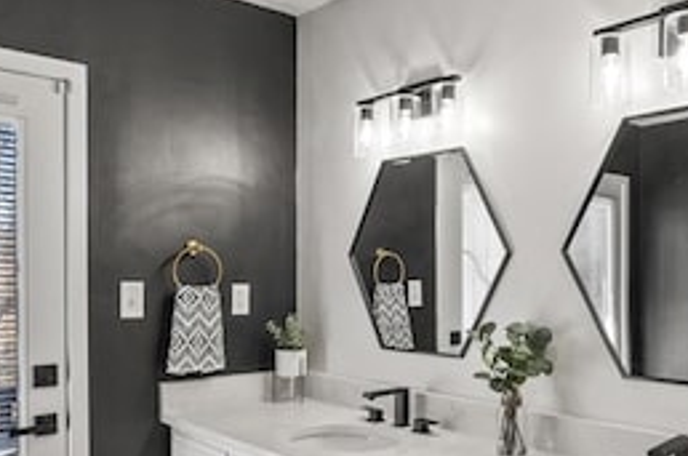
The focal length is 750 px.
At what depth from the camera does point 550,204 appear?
6.93 feet

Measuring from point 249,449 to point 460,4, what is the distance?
1535 millimetres

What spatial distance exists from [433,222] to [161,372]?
1112 millimetres

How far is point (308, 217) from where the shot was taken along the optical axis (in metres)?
3.09

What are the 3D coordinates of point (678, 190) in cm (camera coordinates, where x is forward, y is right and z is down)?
(181, 84, -9)

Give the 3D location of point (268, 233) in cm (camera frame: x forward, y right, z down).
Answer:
(305, -28, 3)

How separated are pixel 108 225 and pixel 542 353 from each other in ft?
5.01

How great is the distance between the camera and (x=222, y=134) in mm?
2968

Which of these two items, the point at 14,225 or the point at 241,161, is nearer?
the point at 14,225

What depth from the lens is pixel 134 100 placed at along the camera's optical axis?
2.77m

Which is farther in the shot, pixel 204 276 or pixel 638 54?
pixel 204 276

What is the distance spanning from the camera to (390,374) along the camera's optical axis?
2635mm

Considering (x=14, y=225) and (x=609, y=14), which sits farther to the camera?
(x=14, y=225)

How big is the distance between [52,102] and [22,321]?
705 mm

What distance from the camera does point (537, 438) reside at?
2037mm

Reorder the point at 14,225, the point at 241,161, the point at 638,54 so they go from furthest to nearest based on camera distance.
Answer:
the point at 241,161, the point at 14,225, the point at 638,54

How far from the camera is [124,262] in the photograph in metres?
2.70

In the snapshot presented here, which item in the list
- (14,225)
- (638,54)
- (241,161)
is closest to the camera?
(638,54)

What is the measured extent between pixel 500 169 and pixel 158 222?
124cm

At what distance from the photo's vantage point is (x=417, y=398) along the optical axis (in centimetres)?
245

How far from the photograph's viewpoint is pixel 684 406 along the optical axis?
1.75 m

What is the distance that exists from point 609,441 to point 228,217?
1666mm

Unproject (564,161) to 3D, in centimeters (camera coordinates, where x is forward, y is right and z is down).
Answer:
(208, 62, -18)
